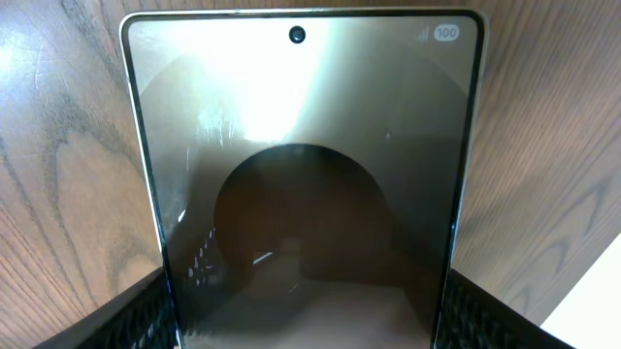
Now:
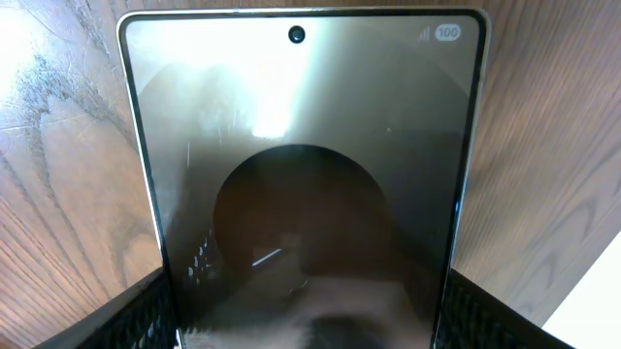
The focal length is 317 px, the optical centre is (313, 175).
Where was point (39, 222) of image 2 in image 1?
[42, 240]
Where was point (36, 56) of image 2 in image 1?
[62, 94]
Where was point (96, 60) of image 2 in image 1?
[117, 100]
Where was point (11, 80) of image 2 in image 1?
[36, 114]
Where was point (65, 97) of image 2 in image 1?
[83, 130]
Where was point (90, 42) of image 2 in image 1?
[114, 84]
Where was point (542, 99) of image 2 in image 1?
[521, 150]
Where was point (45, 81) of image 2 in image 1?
[67, 116]
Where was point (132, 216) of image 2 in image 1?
[132, 238]
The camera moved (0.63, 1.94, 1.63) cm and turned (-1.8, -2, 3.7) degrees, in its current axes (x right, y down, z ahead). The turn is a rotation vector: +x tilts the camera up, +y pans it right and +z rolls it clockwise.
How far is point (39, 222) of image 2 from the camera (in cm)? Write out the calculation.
Same point in image 1: (42, 240)
Lens distortion: small
Corrected for the turn = (42, 240) rotated by (1.8, 2, -3.7) degrees = (67, 244)
Parallax in x = 67 - 39 = 28 px
Pixels from centre = 67 - 313 = -246 px
Depth = (focal length * move right - pixels from centre * move ahead) / parallax = (317 * 0.63 - (-246) * 1.63) / 28 = (199.71 - (-400.98)) / 28 = 600.69 / 28 = 21.5 cm
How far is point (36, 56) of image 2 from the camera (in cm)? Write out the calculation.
Same point in image 1: (62, 94)
Lens distortion: small
Corrected for the turn = (62, 94) rotated by (1.8, 2, -3.7) degrees = (73, 101)
Parallax in y = 101 - 56 = 45 px
Pixels from centre = 101 - 175 = -74 px
Depth = (focal length * move down - pixels from centre * move ahead) / parallax = (317 * 1.94 - (-74) * 1.63) / 45 = (614.98 - (-120.62)) / 45 = 735.6 / 45 = 16.3 cm
